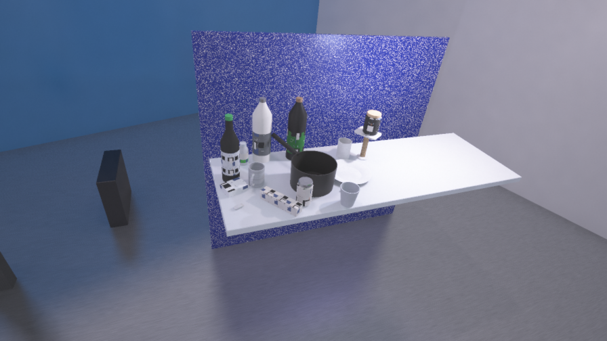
| the jar located at (372, 122) camera depth (metres) | 1.52 |
| closer: the mug located at (256, 176) or point (69, 276) | mug located at (256, 176) |
| the bottle located at (243, 153) observed depth (metres) | 1.47 |
| dist point (266, 157) to the jar located at (372, 122) (metres) | 0.53 |
| nearer the camera, point (209, 320) or point (299, 191) | point (299, 191) |
